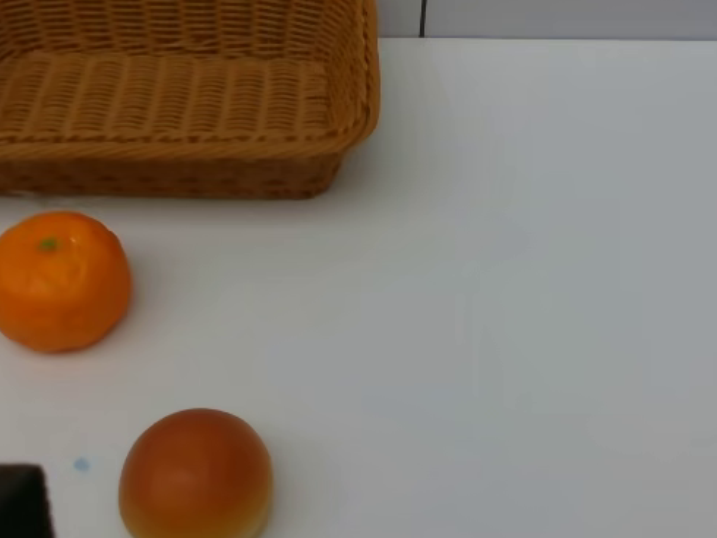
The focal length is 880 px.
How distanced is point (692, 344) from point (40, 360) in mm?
347

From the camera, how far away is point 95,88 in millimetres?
605

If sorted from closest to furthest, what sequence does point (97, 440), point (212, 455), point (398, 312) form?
point (212, 455), point (97, 440), point (398, 312)

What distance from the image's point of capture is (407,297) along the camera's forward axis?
0.498 meters

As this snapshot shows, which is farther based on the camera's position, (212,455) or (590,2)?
(590,2)

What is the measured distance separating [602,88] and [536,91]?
0.154ft

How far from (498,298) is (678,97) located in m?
0.238

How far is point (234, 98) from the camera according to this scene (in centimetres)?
60.1

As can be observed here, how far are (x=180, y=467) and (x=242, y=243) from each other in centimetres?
18.9

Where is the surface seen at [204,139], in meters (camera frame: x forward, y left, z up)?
(0.484, 0.085, 0.071)

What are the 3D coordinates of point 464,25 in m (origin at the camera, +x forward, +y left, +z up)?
(0.659, -0.079, 0.181)

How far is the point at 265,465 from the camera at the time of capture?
392 mm

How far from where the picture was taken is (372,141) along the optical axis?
0.594 meters

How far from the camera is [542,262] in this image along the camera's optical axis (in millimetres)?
516

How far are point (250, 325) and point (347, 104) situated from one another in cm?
16.1

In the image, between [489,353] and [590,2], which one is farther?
[590,2]

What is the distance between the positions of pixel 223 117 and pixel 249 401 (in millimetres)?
219

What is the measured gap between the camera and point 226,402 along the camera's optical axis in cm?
45.0

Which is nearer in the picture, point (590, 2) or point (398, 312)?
point (398, 312)

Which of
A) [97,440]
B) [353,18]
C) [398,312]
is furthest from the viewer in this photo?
[353,18]

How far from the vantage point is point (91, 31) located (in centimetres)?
62.2

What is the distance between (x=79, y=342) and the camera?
1.507 feet

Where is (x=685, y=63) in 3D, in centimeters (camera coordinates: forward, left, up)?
(65.2, -23.9, 15.0)
